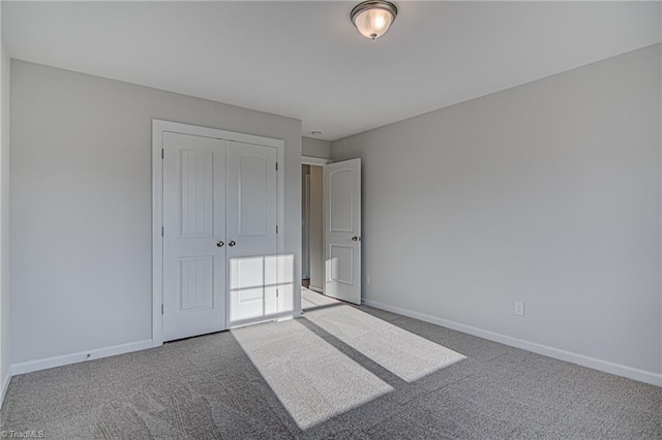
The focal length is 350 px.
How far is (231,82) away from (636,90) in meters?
3.29

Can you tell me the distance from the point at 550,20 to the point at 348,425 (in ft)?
9.23

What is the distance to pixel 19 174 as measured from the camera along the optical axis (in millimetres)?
2773

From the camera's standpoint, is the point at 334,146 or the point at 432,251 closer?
the point at 432,251

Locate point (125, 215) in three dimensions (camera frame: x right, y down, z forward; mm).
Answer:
(-1871, -42, 3227)

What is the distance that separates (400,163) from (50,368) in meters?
4.09

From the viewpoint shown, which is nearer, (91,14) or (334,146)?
(91,14)

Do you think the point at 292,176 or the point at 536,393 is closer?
the point at 536,393

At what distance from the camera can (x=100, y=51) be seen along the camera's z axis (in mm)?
2656

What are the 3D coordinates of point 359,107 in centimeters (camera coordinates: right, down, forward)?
(32, -128, 403)

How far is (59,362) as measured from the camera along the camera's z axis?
291cm

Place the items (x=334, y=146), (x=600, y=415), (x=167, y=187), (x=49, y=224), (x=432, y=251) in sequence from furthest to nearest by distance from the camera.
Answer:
(x=334, y=146) > (x=432, y=251) > (x=167, y=187) > (x=49, y=224) > (x=600, y=415)

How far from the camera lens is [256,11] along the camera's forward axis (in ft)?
7.15

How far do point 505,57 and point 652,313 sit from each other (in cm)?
221

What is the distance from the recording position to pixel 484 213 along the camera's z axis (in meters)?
3.66

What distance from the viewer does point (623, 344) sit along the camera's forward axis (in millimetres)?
2729

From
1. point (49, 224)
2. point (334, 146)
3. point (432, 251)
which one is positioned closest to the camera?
point (49, 224)

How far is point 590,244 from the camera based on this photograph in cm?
290

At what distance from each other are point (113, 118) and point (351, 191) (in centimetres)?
302

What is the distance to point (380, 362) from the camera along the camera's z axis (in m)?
2.98

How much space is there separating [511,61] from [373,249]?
285 centimetres

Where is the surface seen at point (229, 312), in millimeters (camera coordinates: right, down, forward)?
(-1110, 1009, 3859)

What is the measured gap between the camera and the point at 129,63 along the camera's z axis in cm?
287
